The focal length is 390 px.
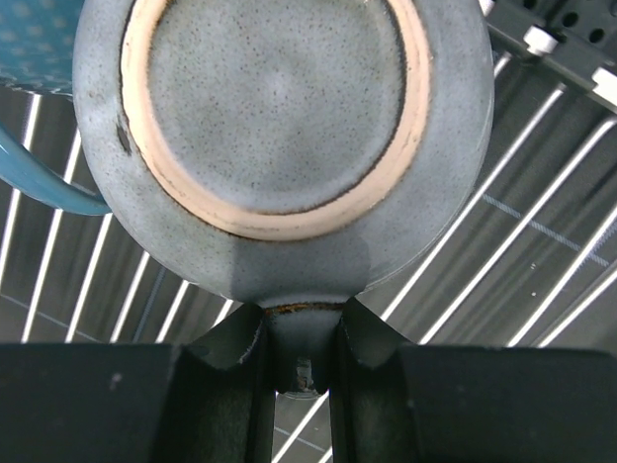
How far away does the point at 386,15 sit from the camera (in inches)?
2.69

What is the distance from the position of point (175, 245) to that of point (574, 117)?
19.6 centimetres

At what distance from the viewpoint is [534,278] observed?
0.713 feet

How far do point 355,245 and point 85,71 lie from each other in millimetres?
63

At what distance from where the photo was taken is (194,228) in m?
0.083

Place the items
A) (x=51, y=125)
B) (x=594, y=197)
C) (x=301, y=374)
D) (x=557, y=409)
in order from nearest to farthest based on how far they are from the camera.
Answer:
1. (x=557, y=409)
2. (x=301, y=374)
3. (x=594, y=197)
4. (x=51, y=125)

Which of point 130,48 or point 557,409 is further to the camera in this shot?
point 130,48

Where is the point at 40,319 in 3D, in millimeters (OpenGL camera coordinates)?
(-193, -63, -276)

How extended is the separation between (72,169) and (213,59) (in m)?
0.199

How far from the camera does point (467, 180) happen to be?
81mm

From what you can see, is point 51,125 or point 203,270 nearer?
point 203,270

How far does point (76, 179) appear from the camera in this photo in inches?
9.11

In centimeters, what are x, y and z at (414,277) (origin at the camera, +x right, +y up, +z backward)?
(6.2, -2.7, -22.6)

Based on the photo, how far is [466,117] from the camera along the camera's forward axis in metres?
0.077

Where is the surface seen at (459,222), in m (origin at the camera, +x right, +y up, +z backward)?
(0.082, 0.005, -0.211)

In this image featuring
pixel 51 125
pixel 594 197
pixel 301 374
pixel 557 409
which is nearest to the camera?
pixel 557 409

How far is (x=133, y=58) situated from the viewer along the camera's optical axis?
7.2 cm

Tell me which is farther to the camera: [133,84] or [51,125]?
[51,125]

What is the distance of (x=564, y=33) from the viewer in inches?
4.59

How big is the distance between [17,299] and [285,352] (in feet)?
0.880

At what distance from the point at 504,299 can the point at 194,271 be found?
0.647 feet

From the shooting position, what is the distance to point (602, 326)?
0.222 meters
